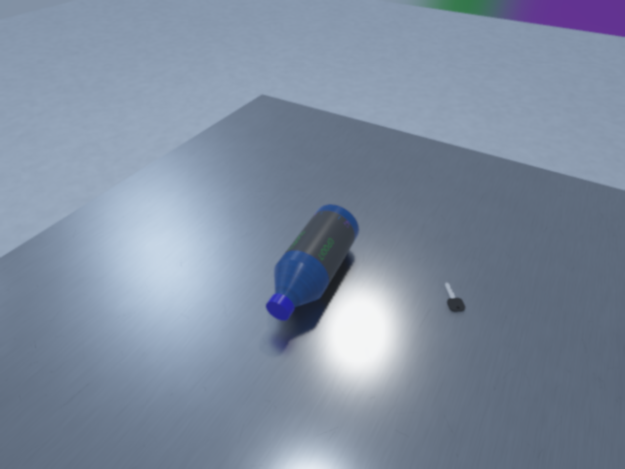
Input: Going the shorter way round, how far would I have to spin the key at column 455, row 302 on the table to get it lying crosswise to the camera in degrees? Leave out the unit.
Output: 84
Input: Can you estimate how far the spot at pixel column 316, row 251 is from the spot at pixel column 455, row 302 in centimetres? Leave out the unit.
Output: 18.5
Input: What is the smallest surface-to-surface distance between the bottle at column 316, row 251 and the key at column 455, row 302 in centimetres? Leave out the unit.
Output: 13.0
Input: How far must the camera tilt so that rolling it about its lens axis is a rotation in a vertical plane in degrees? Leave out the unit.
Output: 42
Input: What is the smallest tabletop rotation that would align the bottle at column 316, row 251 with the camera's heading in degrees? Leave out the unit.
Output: 25
